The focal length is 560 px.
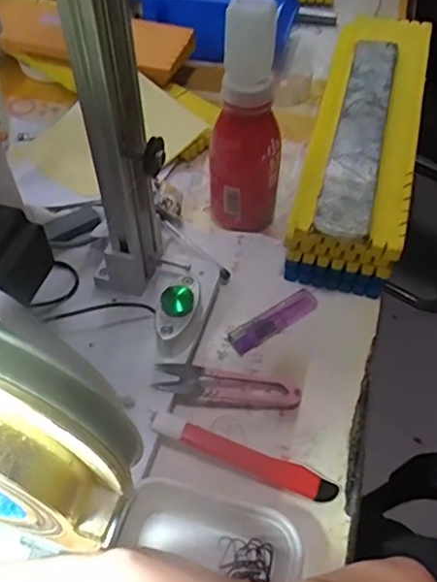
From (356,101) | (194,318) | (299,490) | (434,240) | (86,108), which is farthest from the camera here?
(434,240)

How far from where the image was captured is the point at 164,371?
0.396 meters

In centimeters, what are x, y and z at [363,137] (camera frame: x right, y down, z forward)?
(12.7, -13.5, 49.8)

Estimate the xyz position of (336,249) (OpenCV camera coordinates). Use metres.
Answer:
(0.092, -0.032, 0.442)

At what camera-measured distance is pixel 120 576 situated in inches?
8.57

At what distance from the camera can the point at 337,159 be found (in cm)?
47.9

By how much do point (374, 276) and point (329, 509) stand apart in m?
0.186

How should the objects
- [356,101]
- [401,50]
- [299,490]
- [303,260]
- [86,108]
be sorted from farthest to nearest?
1. [401,50]
2. [356,101]
3. [303,260]
4. [299,490]
5. [86,108]

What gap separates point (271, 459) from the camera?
366 millimetres

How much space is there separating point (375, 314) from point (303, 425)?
4.74 inches

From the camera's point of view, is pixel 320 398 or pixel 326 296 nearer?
pixel 320 398

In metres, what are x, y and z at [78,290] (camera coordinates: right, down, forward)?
(-0.113, 0.000, 0.448)

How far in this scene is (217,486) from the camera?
1.212 ft

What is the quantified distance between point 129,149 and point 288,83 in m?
0.363

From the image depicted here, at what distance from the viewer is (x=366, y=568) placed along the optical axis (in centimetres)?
26.8

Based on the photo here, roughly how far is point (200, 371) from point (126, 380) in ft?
0.173

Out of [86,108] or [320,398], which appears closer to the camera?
[86,108]

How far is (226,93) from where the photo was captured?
43.4cm

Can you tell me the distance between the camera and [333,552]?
345 millimetres

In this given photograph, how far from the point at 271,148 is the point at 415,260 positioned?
101.6 centimetres

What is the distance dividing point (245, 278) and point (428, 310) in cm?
103.2

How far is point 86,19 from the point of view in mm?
279

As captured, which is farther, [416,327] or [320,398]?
[416,327]
